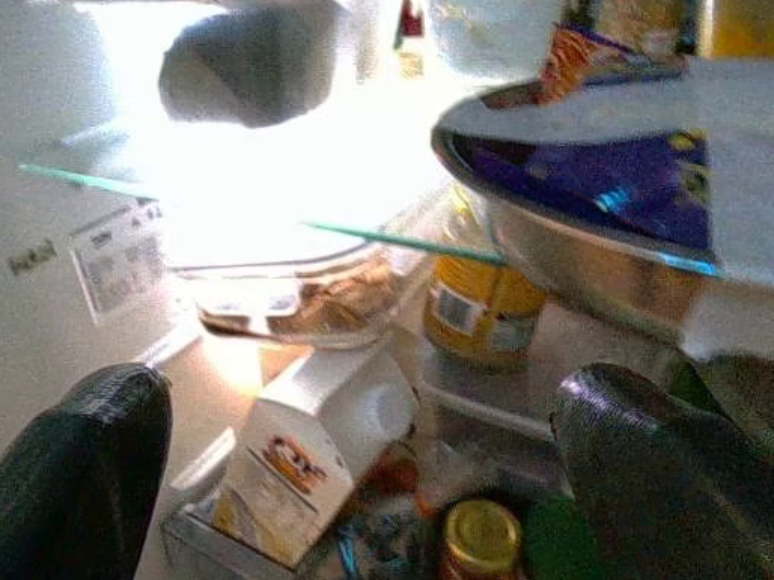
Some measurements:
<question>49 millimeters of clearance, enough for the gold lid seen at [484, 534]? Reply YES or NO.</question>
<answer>YES</answer>
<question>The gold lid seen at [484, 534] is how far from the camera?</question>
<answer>around 0.299 meters</answer>
